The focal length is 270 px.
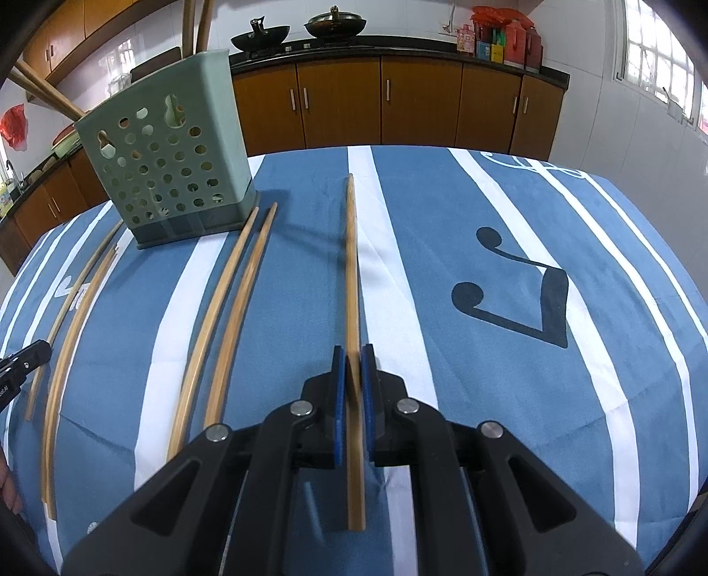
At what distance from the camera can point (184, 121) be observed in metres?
0.128

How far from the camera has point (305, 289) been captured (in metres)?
0.161

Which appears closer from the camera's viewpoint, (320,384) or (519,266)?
(320,384)

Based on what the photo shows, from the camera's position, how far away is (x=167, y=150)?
141 millimetres

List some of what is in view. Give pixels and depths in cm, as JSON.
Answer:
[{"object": "green perforated utensil holder", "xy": [168, 163], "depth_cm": 14.9}]

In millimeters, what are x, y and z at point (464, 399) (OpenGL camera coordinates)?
(53, -53, -114)

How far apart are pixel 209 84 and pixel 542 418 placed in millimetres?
266

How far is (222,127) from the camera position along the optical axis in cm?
14.5

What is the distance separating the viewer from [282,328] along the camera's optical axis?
0.144 metres

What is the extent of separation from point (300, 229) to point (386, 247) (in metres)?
0.066

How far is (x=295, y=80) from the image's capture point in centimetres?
93.6

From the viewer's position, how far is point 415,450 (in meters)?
0.062

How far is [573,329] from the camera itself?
132 millimetres

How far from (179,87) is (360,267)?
0.559ft

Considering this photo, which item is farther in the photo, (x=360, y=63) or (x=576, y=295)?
(x=360, y=63)

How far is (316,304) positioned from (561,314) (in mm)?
159

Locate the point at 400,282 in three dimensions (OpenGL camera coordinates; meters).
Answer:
(0.029, 0.004, -0.162)

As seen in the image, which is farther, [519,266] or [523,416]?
[519,266]
